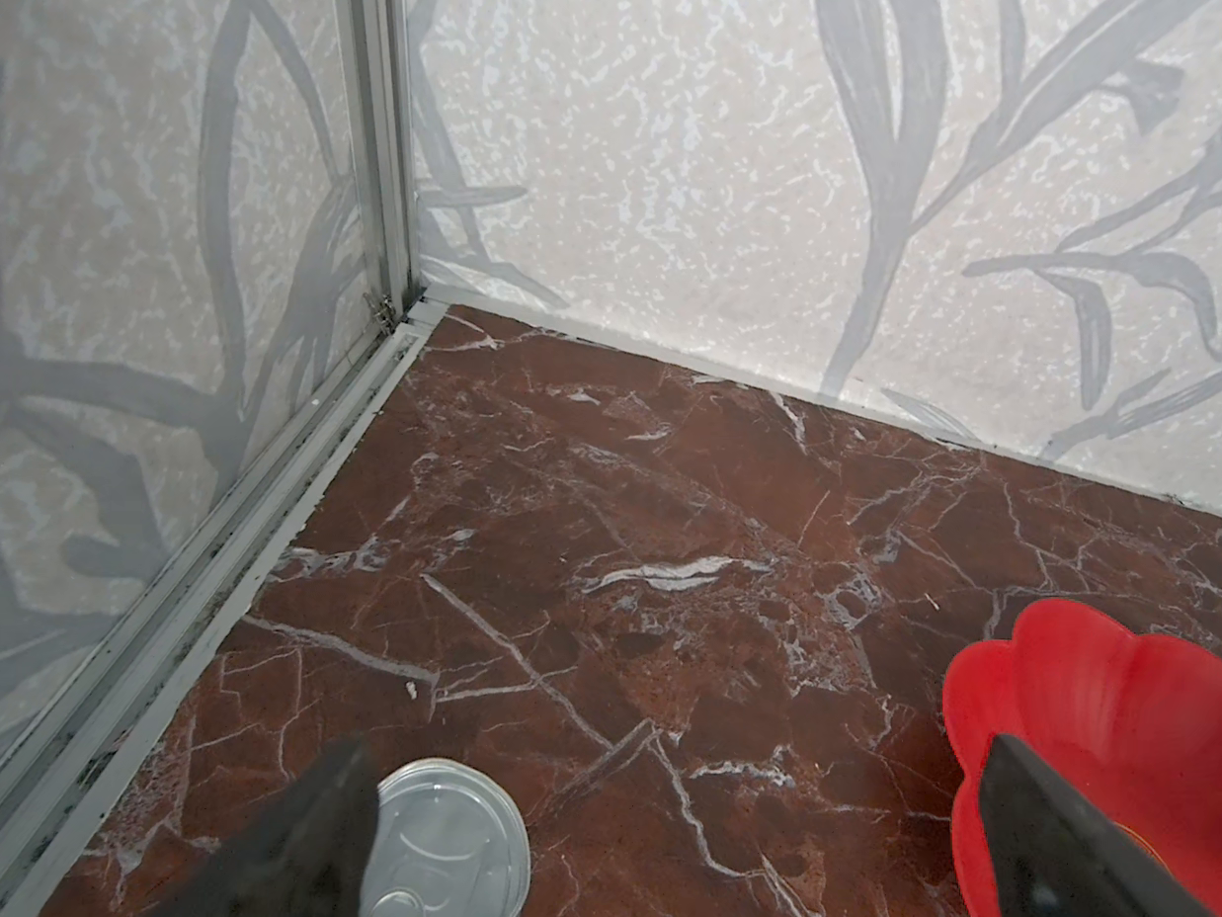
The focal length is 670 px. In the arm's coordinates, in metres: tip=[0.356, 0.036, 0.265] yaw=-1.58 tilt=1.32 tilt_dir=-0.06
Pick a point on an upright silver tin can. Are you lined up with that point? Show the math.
Upright silver tin can: at (446, 875)
Going straight down, the gripper lands: below the image
Gap right in the image ≈ -0.041 m
Gap up in the image ≈ 0.040 m
Image right, in the arm's axes = (cos(yaw), sin(yaw)) = (cos(-1.58), sin(-1.58)) = (-0.009, -1.000)
Image up, in the arm's axes = (-sin(yaw), cos(yaw)) = (1.000, -0.009)
Move = gap right × image right + gap up × image up = -0.041 × (-0.009, -1.000) + 0.040 × (1.000, -0.009) = (0.040, 0.041) m
Target = tip + move = (0.356, 0.036) + (0.040, 0.041) = (0.396, 0.077) m
Length of the move = √(0.040² + 0.041²) = 0.057 m
Lined up (within 0.02 m)? 0.057 ≥ 0.02, so no
